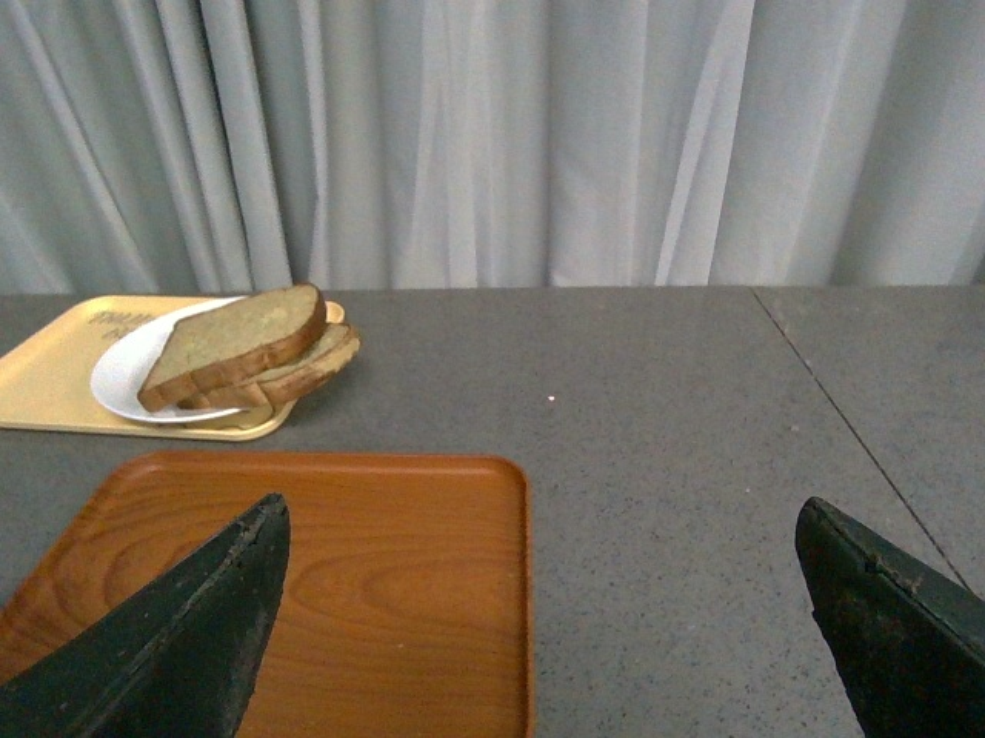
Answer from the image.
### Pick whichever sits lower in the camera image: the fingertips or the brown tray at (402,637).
the brown tray at (402,637)

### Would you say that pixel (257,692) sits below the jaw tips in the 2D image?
yes

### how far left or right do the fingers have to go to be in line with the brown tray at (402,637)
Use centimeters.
5.9 to the left

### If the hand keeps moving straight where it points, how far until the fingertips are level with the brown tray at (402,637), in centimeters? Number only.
14.6

